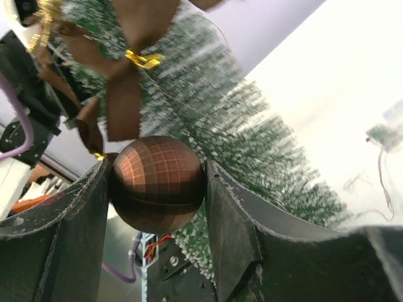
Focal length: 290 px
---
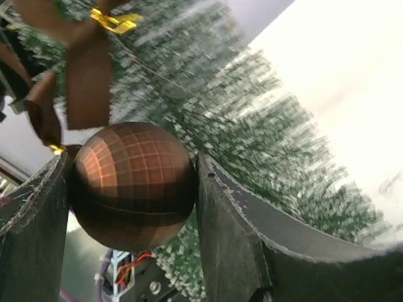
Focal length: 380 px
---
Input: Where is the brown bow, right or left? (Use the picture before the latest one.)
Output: left
